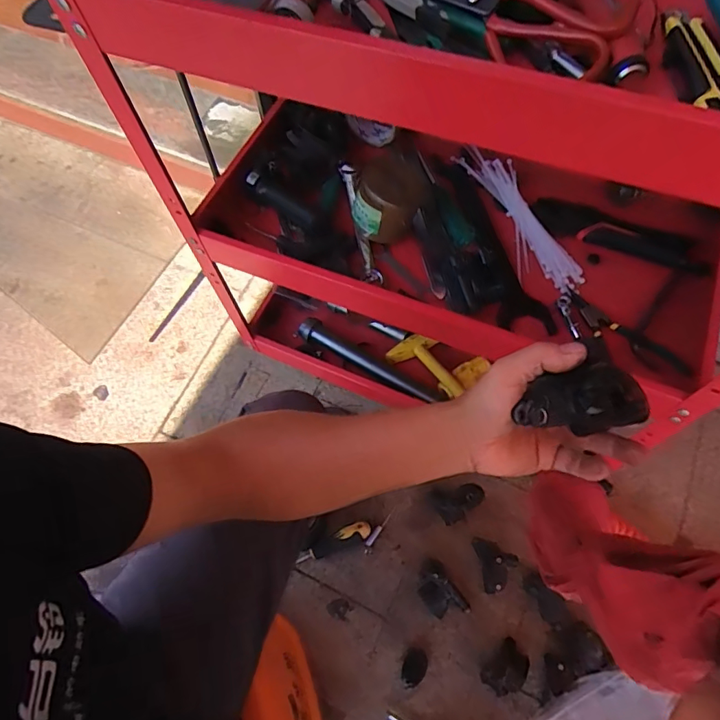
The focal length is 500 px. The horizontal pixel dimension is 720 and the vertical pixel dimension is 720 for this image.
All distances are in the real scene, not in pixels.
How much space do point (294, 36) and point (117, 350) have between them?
0.825m

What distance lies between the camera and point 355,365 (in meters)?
0.897

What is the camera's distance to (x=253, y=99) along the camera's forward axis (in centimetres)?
114.9

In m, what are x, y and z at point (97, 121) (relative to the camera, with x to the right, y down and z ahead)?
(-0.615, -0.559, 1.183)

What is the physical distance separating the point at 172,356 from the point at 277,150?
491 millimetres

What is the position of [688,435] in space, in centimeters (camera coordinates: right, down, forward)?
(59.3, 13.6, 91.1)

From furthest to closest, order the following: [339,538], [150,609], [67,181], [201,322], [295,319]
[67,181] > [201,322] > [295,319] > [339,538] > [150,609]

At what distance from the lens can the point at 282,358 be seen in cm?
89.1

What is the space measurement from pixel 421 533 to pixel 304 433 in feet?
1.787

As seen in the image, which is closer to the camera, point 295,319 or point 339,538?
point 339,538

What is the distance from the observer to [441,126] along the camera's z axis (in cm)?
37.3

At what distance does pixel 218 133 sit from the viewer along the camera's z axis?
1.139 metres

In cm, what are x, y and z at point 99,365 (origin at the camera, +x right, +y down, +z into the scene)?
(-51.7, 1.0, 100.0)

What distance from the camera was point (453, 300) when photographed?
654 millimetres

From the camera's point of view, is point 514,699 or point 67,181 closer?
point 514,699

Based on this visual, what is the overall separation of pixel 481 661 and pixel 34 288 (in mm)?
1141

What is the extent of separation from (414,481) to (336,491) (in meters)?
0.061

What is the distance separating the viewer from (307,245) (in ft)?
2.212

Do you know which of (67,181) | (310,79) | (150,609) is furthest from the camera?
(67,181)

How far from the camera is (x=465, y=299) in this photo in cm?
64.7

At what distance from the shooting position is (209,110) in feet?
3.749

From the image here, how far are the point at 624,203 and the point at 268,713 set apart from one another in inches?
31.97

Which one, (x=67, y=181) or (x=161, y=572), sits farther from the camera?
(x=67, y=181)
